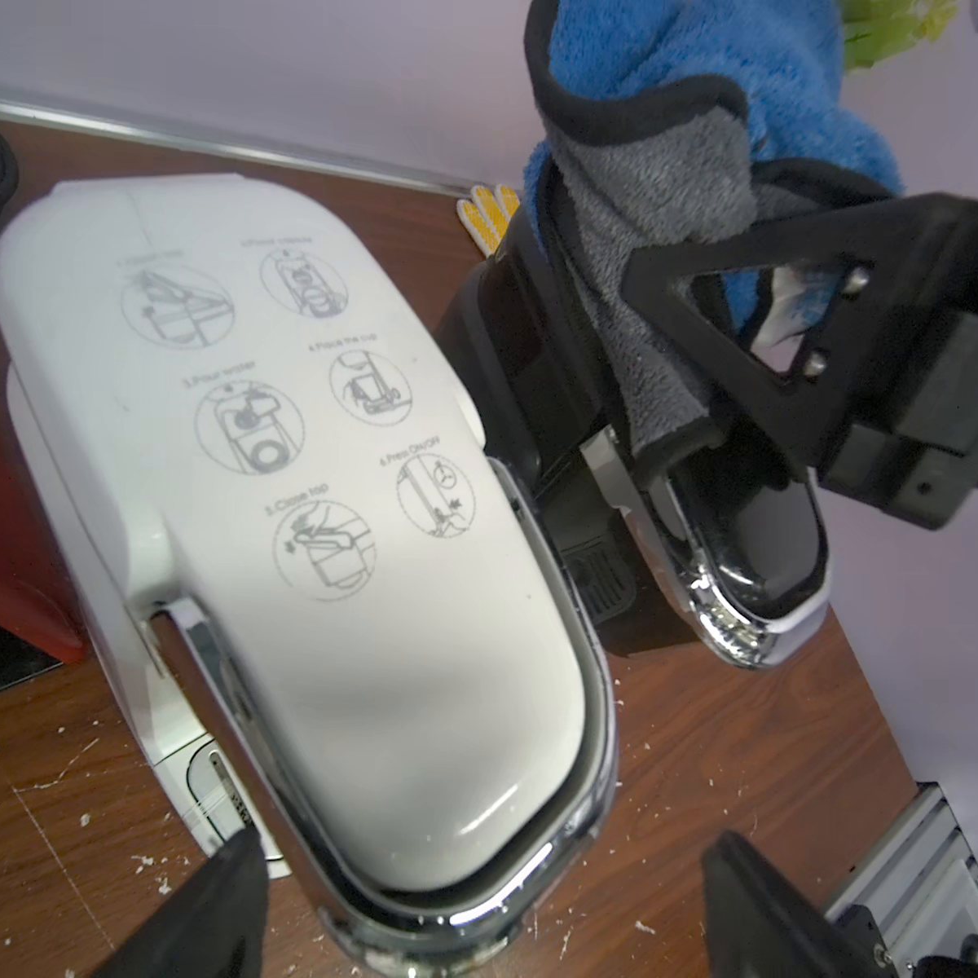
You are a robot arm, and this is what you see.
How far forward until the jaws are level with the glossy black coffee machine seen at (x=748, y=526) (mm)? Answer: 120 millimeters in the pointing direction.
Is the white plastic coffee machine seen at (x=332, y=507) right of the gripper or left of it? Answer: Left, judging by the image.
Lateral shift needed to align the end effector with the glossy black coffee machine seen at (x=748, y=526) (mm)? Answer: 101 millimeters right or so.
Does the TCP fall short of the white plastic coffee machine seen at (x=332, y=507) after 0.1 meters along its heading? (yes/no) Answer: No
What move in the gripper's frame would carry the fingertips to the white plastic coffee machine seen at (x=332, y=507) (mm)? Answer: Go 34 millimeters left, 33 millimeters up and 52 millimeters forward.
